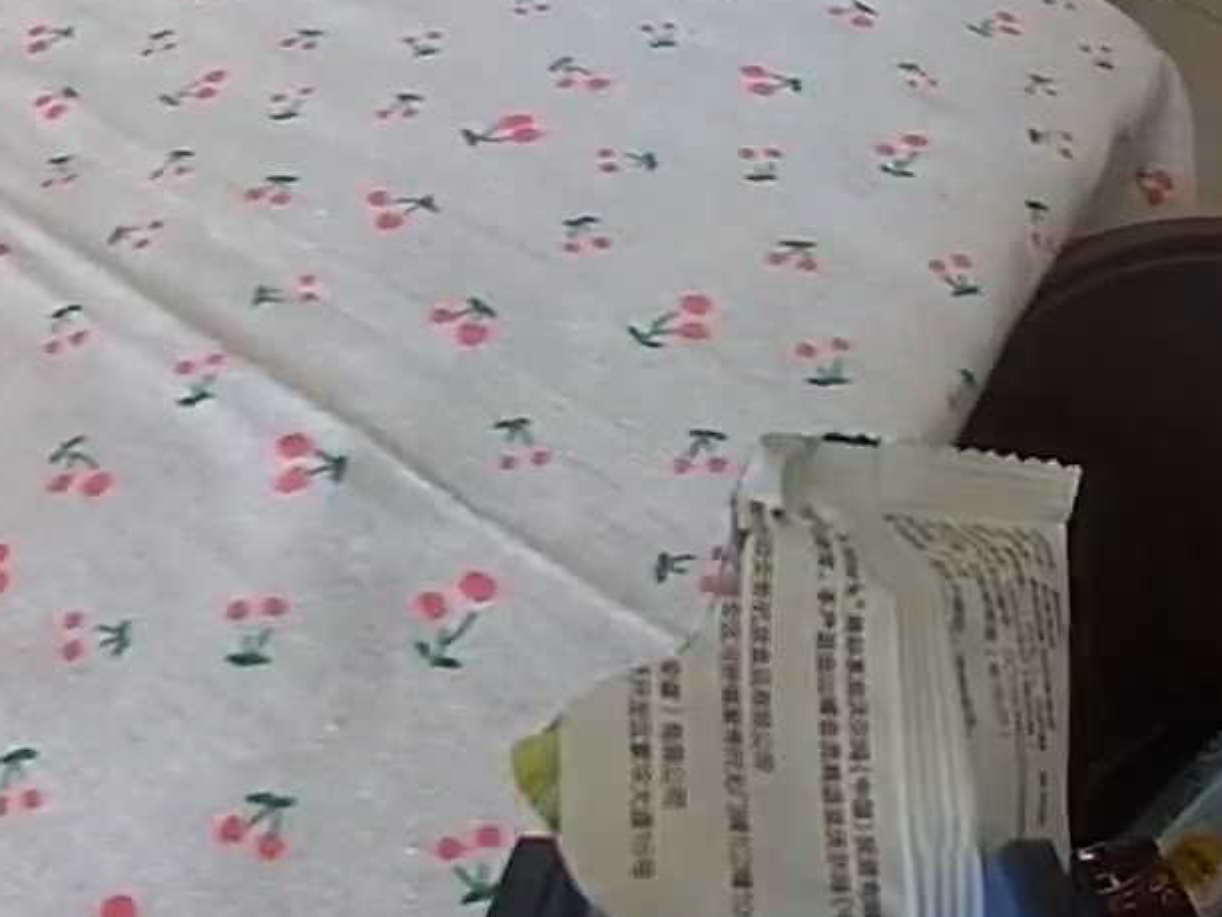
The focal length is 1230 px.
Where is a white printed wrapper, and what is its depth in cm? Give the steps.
Pixel: (856, 794)
Endpoints: (556, 835), (1008, 841)
Size in the image = √((1008 − 556)² + (841 − 835)²) = 452 px
Actual size ≈ 4.6 cm
Distance from the camera = focal length × actual size ÷ size in the image = 1230 × 4.6 ÷ 452 = 12.5 cm
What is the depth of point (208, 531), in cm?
19.6
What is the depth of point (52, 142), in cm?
25.3
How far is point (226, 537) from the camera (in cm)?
19.5
